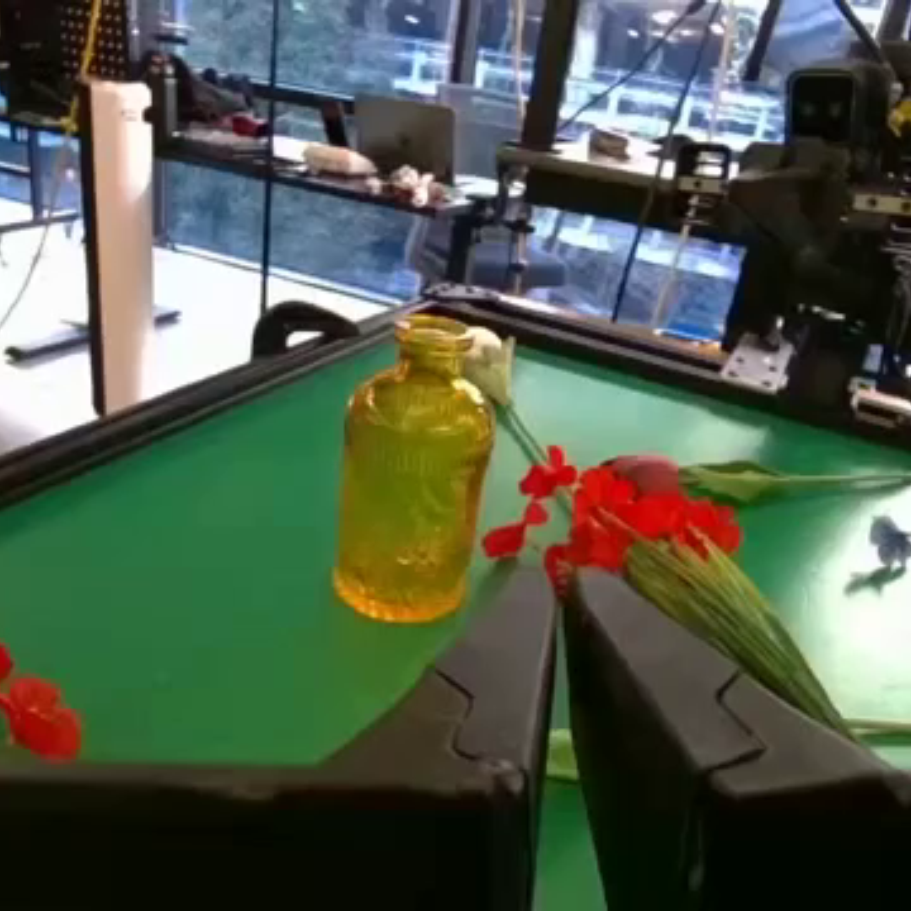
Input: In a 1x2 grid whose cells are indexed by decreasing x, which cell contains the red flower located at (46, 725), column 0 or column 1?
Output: Column 1.
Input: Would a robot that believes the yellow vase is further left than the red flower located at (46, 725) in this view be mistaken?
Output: Yes.
